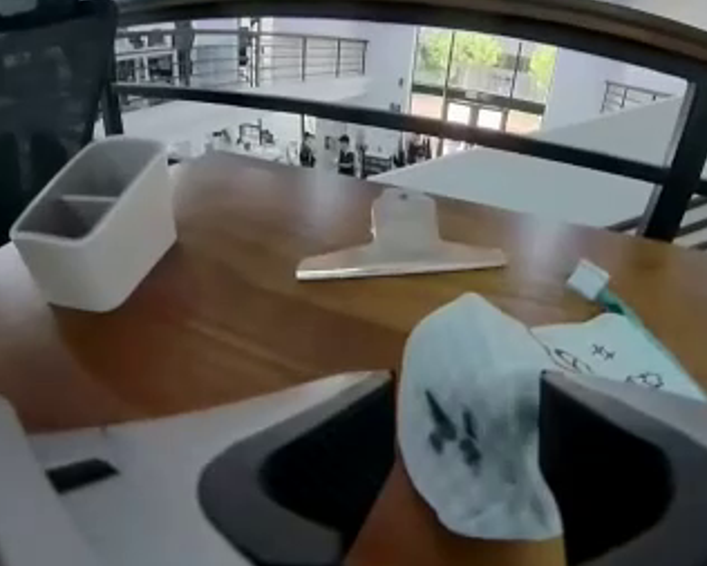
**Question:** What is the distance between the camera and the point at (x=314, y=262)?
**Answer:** 0.280 metres.

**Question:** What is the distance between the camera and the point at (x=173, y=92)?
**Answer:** 0.731 metres.

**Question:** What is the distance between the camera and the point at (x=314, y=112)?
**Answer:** 0.589 metres.

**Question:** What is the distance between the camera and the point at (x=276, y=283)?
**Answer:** 0.276 metres.

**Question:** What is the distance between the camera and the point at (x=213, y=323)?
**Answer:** 0.243 metres.

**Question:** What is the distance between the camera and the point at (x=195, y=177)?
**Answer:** 0.457 metres.

